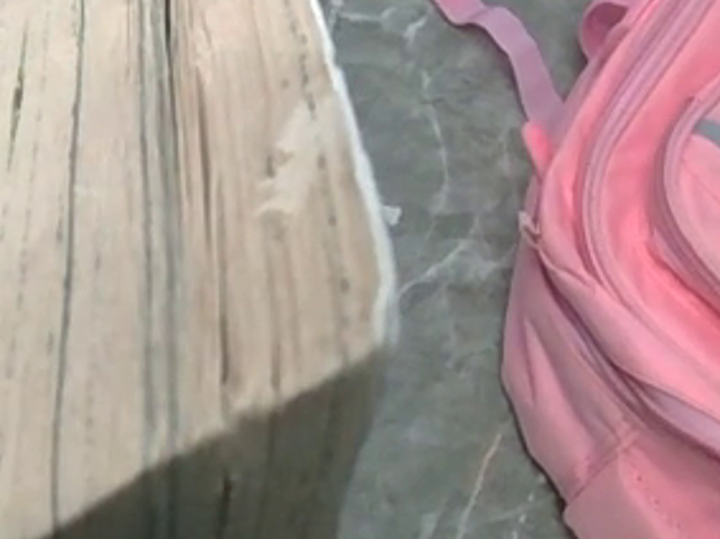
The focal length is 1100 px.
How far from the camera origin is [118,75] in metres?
0.075

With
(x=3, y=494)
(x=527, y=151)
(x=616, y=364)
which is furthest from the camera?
(x=527, y=151)

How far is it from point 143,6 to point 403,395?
1.312ft

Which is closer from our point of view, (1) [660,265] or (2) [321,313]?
(2) [321,313]

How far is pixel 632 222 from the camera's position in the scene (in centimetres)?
45.4

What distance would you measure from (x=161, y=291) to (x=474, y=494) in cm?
40.8

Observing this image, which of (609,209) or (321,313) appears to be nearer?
(321,313)

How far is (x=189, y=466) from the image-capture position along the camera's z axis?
0.195 ft

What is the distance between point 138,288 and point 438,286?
1.451 ft

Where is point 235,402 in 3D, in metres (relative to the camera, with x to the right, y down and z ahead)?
(-0.007, 0.007, 0.061)

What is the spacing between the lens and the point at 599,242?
1.469ft

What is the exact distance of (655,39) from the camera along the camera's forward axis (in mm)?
497

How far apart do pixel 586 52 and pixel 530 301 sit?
0.168 metres

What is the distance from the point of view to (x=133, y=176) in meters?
0.070

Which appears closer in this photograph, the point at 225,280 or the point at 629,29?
the point at 225,280

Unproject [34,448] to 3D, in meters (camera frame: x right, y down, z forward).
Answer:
(-0.018, 0.010, 0.059)

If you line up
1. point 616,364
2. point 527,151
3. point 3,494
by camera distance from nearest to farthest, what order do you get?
point 3,494
point 616,364
point 527,151

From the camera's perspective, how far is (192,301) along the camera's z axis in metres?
0.064

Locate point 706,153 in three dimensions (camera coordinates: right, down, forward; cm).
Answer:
(12.9, -4.4, 45.0)

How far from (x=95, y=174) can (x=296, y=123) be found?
0.013m

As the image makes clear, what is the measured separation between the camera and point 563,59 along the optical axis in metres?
0.595

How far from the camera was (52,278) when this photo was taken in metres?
0.065
